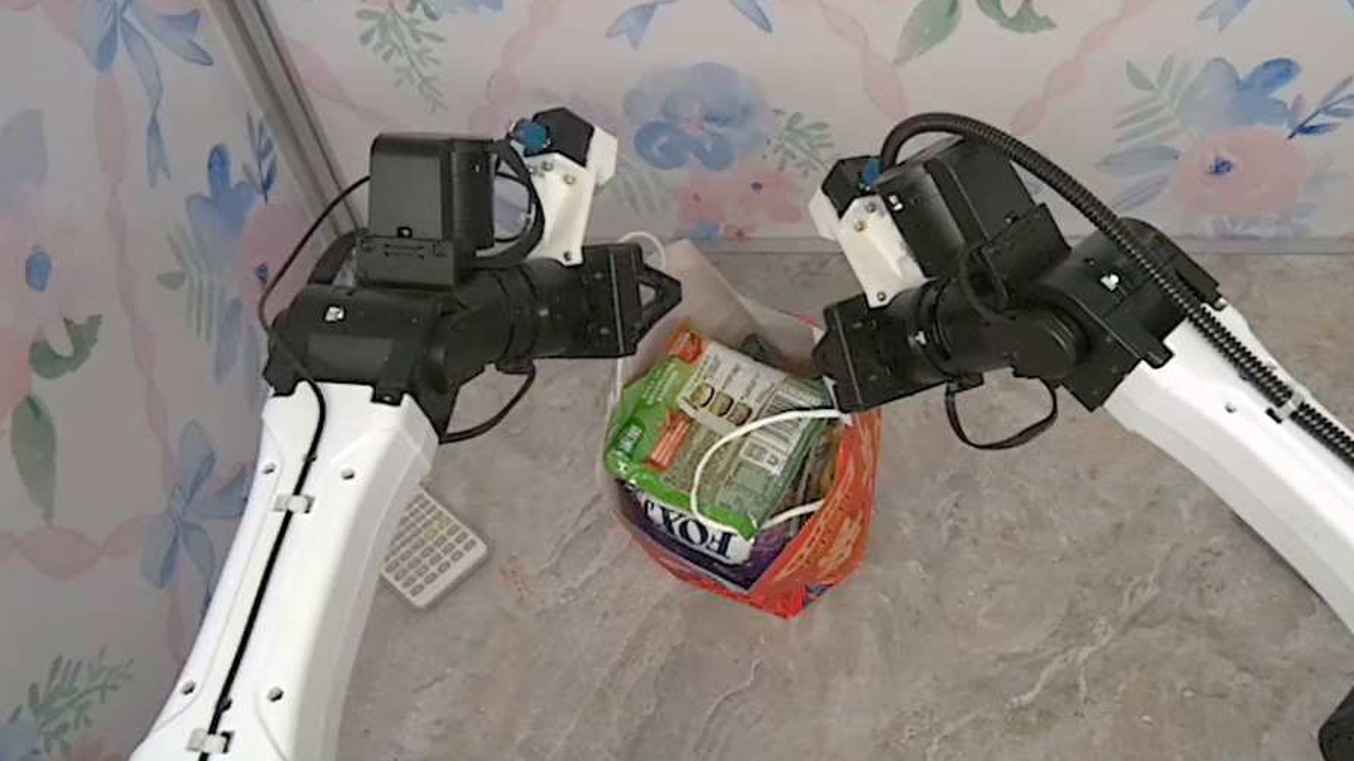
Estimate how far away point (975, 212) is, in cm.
55.6
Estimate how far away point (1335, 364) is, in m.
1.14
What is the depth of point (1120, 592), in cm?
97.4
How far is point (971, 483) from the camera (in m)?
1.05
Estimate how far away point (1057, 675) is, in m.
0.93
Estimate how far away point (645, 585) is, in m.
0.97
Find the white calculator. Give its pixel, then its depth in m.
(433, 550), 0.982 m
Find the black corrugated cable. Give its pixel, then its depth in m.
(1199, 271), 0.535 m
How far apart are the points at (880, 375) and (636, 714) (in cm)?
41.0
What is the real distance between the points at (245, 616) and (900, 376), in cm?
36.4
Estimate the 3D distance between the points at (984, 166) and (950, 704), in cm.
50.8
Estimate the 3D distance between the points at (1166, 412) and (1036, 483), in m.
0.54
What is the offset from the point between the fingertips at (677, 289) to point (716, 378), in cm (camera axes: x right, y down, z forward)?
2.3, 6.0, 3.6
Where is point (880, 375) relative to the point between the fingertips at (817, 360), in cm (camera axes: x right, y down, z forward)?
3.8, 0.9, -9.5
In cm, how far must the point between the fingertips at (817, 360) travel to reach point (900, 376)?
10.7
